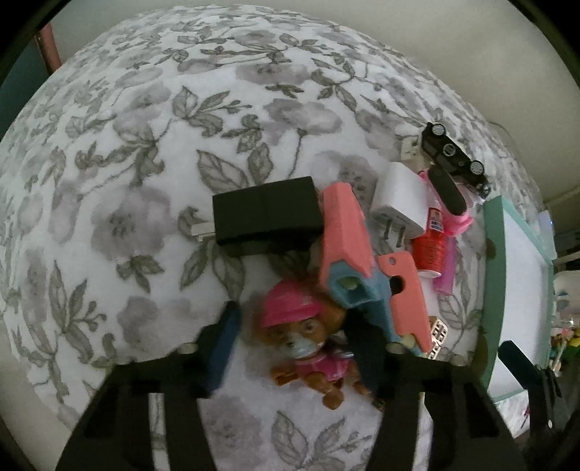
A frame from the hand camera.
Question: The spot at (394, 241) farther than the spot at (265, 278) by (cm)?
Answer: My estimate is 2.2 cm.

Question: The spot at (365, 172) farther than the spot at (275, 228) by (cm)?
Answer: My estimate is 6.2 cm.

Question: If I'm looking through this camera, how far away is the spot at (303, 311) (cm)?
Answer: The depth is 9.8 cm.

Question: how far away is the spot at (283, 394) from the camera in this shot
Report lengths in cm.
Answer: Looks like 11.8 cm.

Question: Camera distance of the spot at (331, 242) (cm)?
Answer: The depth is 10.5 cm.

Question: What's the 3D distance the spot at (365, 172) to the spot at (275, 228) (cm)?
Answer: ~10.5 cm

